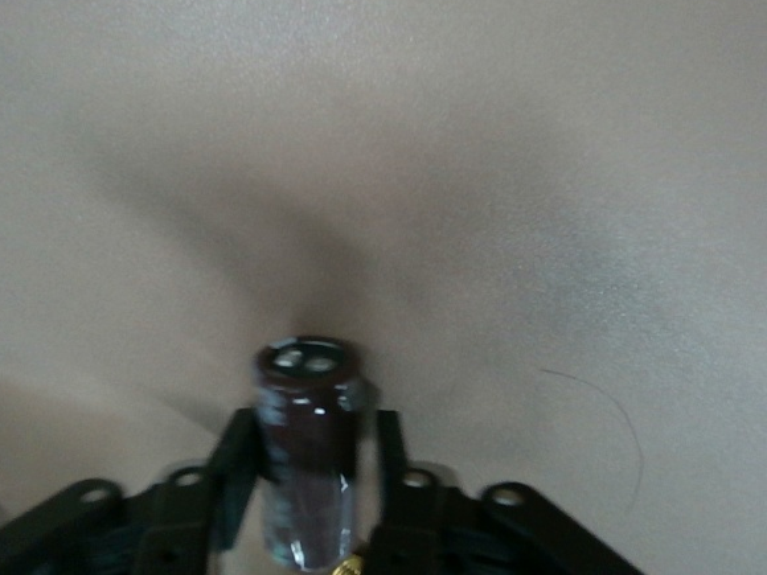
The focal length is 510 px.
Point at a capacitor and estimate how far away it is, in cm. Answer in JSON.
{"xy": [310, 386], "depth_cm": 13.4}
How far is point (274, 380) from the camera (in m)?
0.136
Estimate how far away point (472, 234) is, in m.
0.145
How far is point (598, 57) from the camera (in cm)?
13.1
